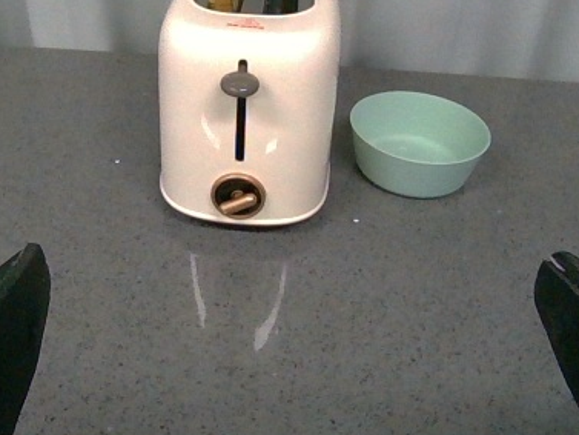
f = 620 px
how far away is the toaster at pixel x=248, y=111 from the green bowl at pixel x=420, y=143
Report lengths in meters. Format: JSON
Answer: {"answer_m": 0.247}
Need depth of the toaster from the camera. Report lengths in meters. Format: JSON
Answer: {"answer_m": 0.408}
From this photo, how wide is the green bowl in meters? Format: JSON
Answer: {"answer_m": 0.113}
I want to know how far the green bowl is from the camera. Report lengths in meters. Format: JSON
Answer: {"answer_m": 0.587}
